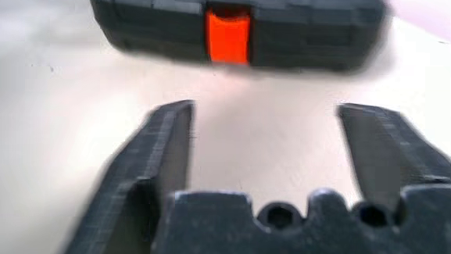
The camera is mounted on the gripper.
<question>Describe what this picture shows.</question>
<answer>A blurry close-up from a gripper camera shows two dark gripper fingers reaching over a pale surface towards a black object with a bright orange part in its middle.</answer>
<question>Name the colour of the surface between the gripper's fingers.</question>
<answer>The surface is a pale off-white.</answer>
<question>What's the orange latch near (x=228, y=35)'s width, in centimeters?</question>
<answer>2.9 cm.</answer>
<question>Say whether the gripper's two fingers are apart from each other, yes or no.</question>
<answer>Yes, they are apart.</answer>
